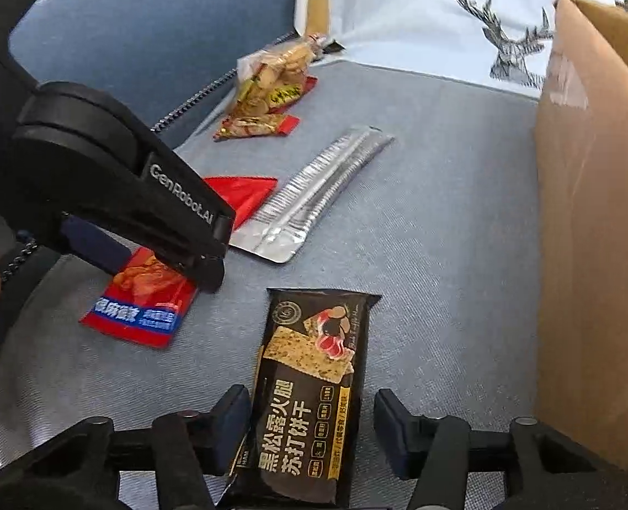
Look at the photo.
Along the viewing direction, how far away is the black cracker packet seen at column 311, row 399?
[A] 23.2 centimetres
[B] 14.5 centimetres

B

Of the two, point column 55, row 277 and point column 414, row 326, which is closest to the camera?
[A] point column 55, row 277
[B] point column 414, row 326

B

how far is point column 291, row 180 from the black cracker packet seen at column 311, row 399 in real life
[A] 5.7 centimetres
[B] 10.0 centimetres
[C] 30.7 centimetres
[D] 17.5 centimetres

D

